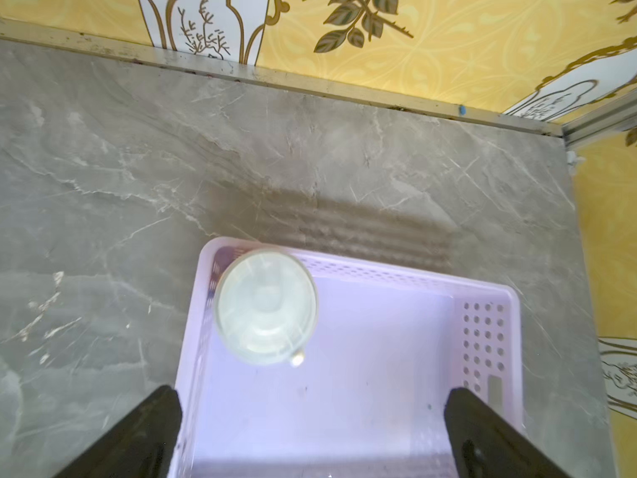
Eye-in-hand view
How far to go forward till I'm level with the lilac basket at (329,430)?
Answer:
Approx. 0.129 m
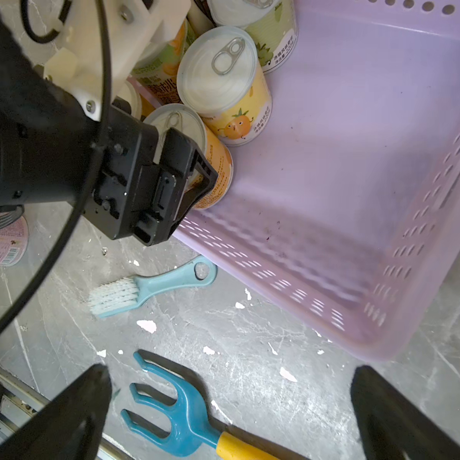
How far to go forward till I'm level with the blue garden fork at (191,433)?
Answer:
Approx. 0.076 m
